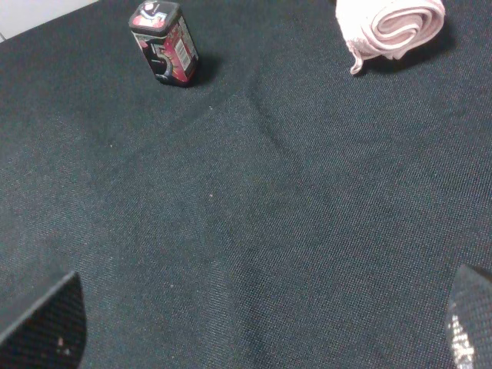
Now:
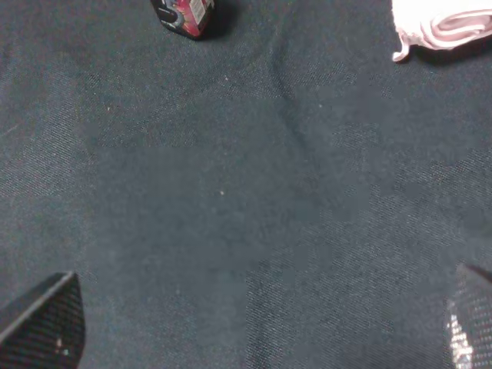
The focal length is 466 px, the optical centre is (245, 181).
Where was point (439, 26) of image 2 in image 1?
[378, 28]
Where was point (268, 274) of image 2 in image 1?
[258, 257]
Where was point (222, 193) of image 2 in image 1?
[211, 196]
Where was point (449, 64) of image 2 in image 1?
[400, 70]
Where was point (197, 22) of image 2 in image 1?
[183, 68]
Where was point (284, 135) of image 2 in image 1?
[263, 143]
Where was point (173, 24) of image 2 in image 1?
[164, 74]
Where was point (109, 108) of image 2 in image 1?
[112, 145]
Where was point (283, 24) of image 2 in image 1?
[256, 65]
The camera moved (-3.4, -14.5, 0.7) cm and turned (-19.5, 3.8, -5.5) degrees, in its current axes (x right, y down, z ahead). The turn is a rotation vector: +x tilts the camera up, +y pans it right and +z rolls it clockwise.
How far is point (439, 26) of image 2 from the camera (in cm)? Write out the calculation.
In image 1: (378, 28)
Lens distortion: small
Corrected for the turn = (378, 28) rotated by (19.5, -3.8, 5.5) degrees = (392, -157)
Parallax in y = -157 - 26 = -183 px
Pixels from centre = -157 - 181 = -338 px
Depth = (focal length × move down - pixels from centre × move ahead) / parallax = (466 × (-14.5) - (-338) × 0.7) / (-183) = (-6757 - (-236.6)) / (-183) = -6520.4 / (-183) = 35.6 cm
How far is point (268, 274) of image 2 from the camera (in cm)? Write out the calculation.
In image 1: (258, 257)
Lens distortion: small
Corrected for the turn = (258, 257) rotated by (19.5, -3.8, 5.5) degrees = (227, 96)
Parallax in y = 96 - 274 = -178 px
Pixels from centre = 96 - 181 = -85 px
Depth = (focal length × move down - pixels from centre × move ahead) / parallax = (466 × (-14.5) - (-85) × 0.7) / (-178) = (-6757 - (-59.5)) / (-178) = -6697.5 / (-178) = 37.6 cm
